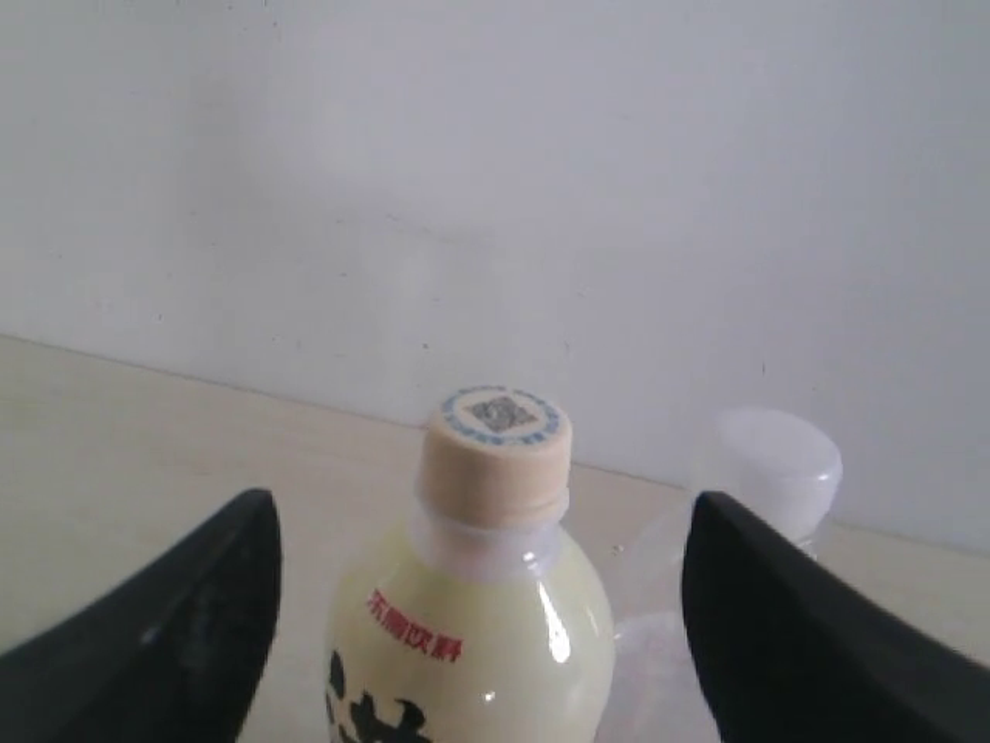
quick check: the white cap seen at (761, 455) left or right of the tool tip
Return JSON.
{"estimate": "right"}

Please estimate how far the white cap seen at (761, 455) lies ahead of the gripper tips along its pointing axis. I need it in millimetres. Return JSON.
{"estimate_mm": 350}

